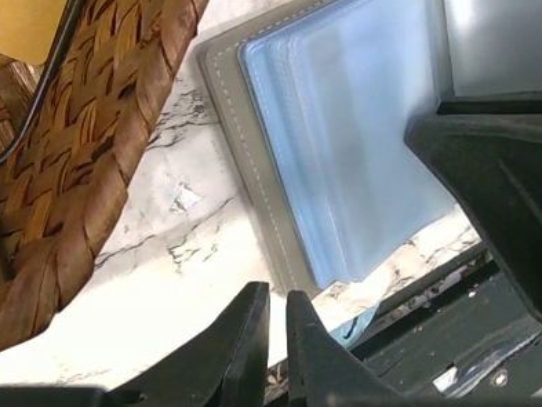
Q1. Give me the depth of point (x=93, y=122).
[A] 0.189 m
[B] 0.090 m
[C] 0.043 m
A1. [B] 0.090 m

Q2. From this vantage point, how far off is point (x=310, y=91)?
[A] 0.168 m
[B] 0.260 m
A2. [A] 0.168 m

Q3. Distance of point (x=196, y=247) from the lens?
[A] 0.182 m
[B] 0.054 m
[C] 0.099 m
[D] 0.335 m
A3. [A] 0.182 m

